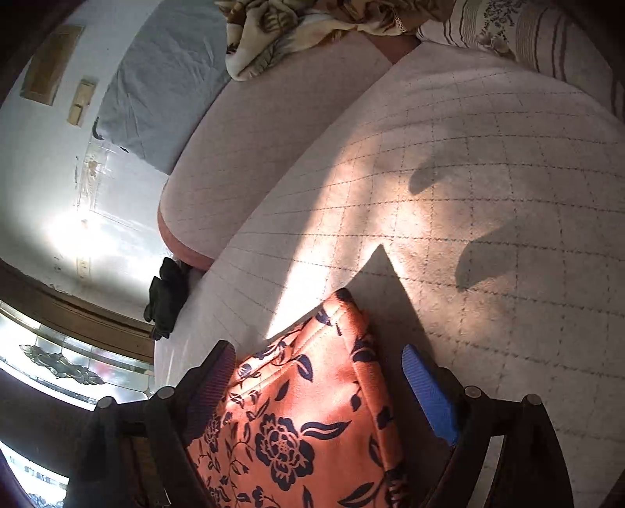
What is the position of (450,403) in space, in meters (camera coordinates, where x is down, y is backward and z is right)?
(0.044, -0.066, 0.046)

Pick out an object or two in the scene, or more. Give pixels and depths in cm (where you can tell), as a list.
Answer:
- striped pillow (527, 35)
- garment (308, 410): 16.7 cm
- backrest (242, 148): 41.5 cm

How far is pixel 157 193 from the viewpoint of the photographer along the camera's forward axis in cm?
69.7

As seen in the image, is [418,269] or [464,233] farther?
[418,269]

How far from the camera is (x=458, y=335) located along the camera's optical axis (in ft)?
0.430

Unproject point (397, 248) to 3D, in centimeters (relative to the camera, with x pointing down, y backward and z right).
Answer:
(-2.1, -18.9, 6.4)

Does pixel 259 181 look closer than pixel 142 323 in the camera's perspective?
Yes

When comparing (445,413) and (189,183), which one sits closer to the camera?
(445,413)

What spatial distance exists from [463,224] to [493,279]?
47mm

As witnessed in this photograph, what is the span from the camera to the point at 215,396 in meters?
0.083

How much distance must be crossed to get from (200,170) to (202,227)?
13.9 cm

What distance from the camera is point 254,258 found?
37.9 cm

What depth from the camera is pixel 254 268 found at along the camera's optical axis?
0.370 metres

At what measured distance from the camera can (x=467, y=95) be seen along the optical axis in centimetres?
16.4

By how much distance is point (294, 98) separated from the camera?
0.352 meters

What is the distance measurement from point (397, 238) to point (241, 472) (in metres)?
0.293

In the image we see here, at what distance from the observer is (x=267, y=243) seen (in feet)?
1.204

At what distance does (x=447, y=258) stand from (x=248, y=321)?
268 millimetres
